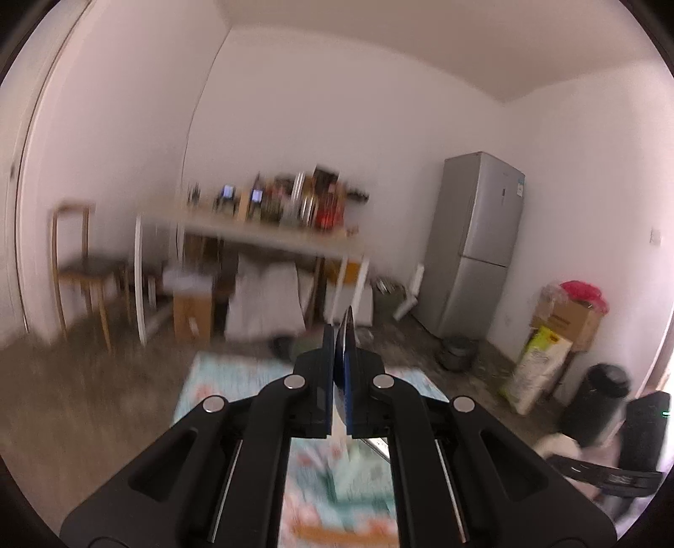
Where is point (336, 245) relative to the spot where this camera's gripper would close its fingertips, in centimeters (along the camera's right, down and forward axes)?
(-0.8, -13.5, 101.1)

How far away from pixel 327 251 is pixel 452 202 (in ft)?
5.11

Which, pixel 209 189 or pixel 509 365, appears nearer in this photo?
pixel 509 365

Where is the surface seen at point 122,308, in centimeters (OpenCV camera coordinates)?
(-148.0, 27.4, 130.2)

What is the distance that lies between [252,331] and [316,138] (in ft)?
5.61

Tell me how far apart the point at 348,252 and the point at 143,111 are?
71.46 inches

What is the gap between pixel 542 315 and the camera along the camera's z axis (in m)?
1.29

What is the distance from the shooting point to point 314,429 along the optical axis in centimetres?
6.5

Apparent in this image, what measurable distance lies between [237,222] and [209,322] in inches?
22.41

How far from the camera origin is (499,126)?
7.438 ft

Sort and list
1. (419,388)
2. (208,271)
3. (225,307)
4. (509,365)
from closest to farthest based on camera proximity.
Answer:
(419,388) → (208,271) → (225,307) → (509,365)

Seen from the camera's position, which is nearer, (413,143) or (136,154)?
(136,154)

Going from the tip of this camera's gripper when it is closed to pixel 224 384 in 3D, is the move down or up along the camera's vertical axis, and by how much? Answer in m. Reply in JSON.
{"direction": "down", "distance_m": 0.190}

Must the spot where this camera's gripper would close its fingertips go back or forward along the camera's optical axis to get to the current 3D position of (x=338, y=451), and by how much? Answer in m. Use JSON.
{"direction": "forward", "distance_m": 0.213}

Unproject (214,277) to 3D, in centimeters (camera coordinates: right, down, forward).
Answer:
(-66.6, 4.7, 128.6)

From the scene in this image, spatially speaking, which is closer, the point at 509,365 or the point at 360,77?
the point at 509,365

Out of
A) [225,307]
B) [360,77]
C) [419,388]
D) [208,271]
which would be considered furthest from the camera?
[360,77]

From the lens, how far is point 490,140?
2.30 m

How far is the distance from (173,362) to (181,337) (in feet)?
0.67

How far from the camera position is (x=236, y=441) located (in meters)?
0.06

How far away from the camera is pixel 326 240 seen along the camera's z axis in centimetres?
119.5

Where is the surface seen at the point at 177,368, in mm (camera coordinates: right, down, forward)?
(-796, 493, 1031)

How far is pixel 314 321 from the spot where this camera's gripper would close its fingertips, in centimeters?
178.6

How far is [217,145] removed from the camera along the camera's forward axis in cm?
204.4

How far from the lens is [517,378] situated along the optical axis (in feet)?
3.96

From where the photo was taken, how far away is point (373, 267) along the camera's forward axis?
241.5 cm

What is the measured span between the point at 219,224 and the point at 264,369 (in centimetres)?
78.2
